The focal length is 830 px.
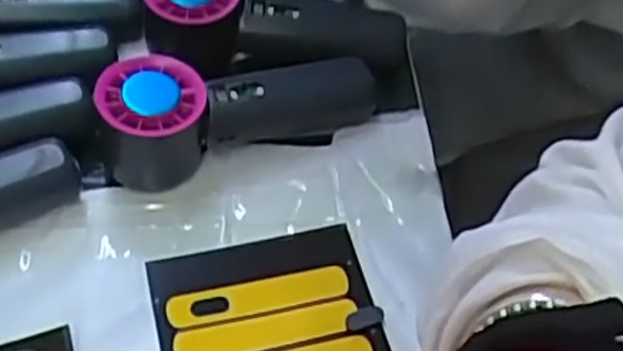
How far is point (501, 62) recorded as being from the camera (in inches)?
27.59

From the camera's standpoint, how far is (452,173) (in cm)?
90.6

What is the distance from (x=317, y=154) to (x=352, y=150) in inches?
0.81

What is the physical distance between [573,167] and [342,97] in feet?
0.492

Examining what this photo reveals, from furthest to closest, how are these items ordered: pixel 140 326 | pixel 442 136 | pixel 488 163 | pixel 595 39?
pixel 488 163 → pixel 442 136 → pixel 595 39 → pixel 140 326

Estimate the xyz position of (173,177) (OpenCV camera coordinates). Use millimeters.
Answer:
(-76, 1, 456)

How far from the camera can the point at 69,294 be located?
41.9 cm

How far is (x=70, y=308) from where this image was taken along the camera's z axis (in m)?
0.416

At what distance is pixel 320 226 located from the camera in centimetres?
44.5

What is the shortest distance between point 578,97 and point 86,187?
49.6cm

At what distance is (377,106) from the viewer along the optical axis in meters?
0.486

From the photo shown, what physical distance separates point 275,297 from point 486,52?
0.346 meters

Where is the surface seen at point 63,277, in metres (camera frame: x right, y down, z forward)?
(-0.128, 0.053, 0.424)

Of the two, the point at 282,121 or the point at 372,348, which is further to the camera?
the point at 282,121

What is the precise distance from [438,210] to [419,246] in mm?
27

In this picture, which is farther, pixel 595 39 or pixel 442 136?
pixel 442 136

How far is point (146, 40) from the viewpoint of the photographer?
1.631 ft

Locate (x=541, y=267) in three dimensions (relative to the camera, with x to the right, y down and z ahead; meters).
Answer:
(0.079, 0.032, 0.295)

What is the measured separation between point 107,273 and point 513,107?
46.5cm

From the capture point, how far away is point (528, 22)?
0.579m

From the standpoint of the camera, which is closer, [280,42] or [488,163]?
[280,42]

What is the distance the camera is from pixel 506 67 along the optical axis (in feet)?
2.332

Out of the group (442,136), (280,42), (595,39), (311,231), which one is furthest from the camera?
(442,136)
